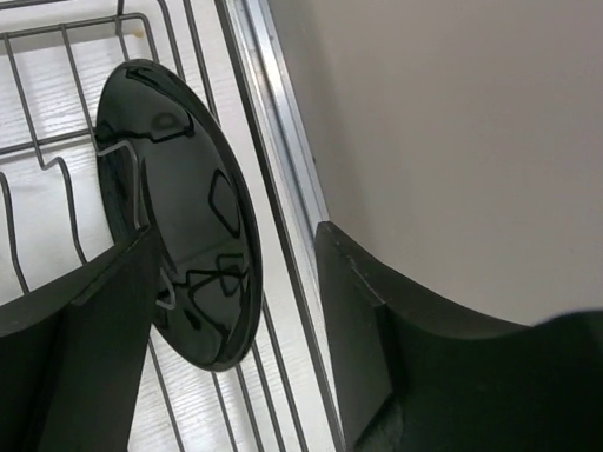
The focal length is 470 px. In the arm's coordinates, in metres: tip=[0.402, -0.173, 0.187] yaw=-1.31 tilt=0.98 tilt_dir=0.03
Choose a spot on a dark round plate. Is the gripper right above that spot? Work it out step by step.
Dark round plate: at (193, 195)
Spot straight below the gripper: (217, 229)
Gap right in the image ≈ -0.007 m
Gap up in the image ≈ 0.013 m
Image right, in the arm's axes = (cos(yaw), sin(yaw)) = (cos(-1.31), sin(-1.31)) = (0.258, -0.966)
Image up, in the arm's axes = (-sin(yaw), cos(yaw)) = (0.966, 0.258)
Move = gap right × image right + gap up × image up = -0.007 × (0.258, -0.966) + 0.013 × (0.966, 0.258) = (0.011, 0.010) m
Target = tip + move = (0.402, -0.173) + (0.011, 0.010) = (0.413, -0.163) m
Distance to move = √(0.011² + 0.010²) = 0.015 m
Lined up (within 0.02 m)? 0.015 < 0.02, so yes
